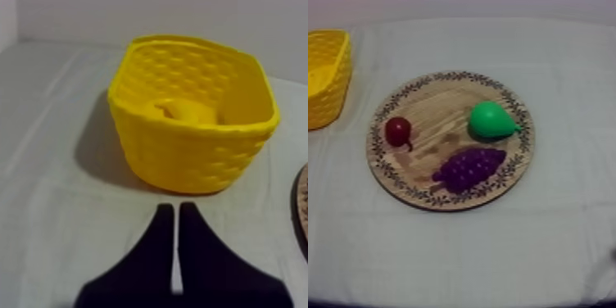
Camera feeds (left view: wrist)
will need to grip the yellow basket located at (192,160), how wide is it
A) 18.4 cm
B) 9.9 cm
A) 18.4 cm
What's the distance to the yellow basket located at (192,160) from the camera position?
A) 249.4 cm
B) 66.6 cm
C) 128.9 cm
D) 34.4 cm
D) 34.4 cm
